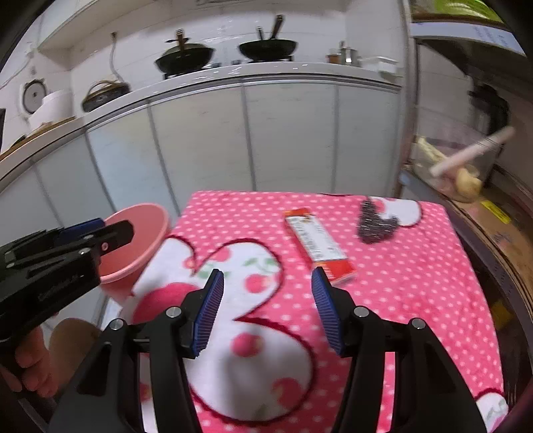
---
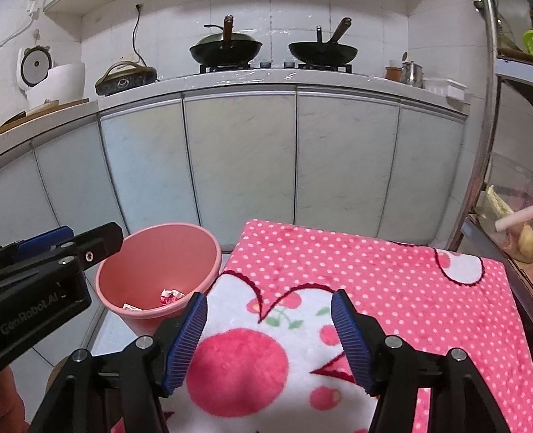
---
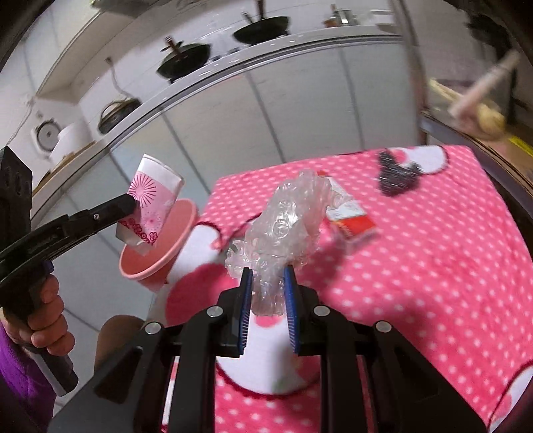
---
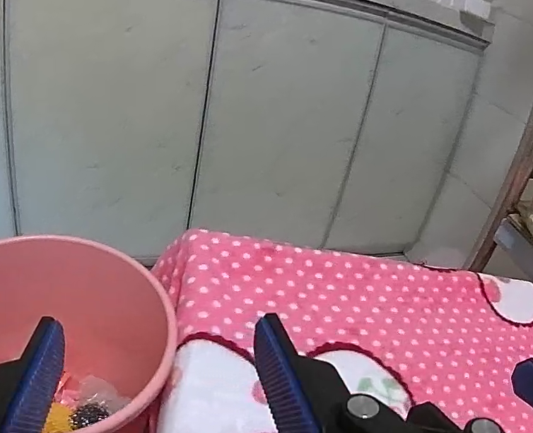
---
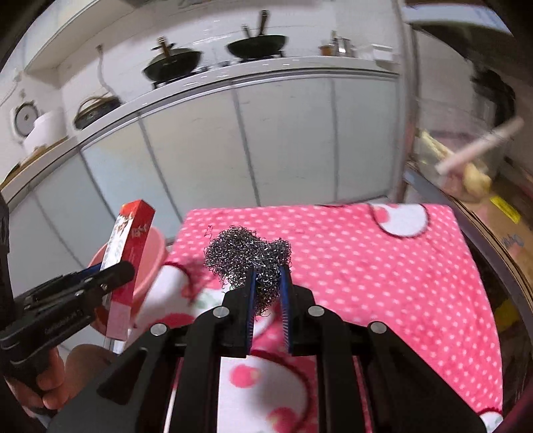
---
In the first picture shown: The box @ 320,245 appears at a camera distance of 25.0 centimeters.
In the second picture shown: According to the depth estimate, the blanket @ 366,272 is 33.0 centimeters from the camera.
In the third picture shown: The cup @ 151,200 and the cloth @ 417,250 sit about 26.8 centimeters from each other.
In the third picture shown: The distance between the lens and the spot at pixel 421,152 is 26.0 centimeters.
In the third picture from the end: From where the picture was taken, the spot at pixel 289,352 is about 15.5 centimeters away.
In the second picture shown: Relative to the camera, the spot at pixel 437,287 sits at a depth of 28.9 centimeters.
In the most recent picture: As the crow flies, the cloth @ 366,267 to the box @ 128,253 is 27.6 centimeters.
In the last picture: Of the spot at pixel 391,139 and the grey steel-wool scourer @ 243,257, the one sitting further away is the spot at pixel 391,139.
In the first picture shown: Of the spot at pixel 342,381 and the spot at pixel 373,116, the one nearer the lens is the spot at pixel 342,381.
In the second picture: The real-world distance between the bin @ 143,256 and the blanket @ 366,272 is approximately 40.9 centimeters.
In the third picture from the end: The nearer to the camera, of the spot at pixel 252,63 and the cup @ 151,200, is the cup @ 151,200.
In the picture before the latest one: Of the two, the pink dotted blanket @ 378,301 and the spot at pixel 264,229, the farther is the spot at pixel 264,229.
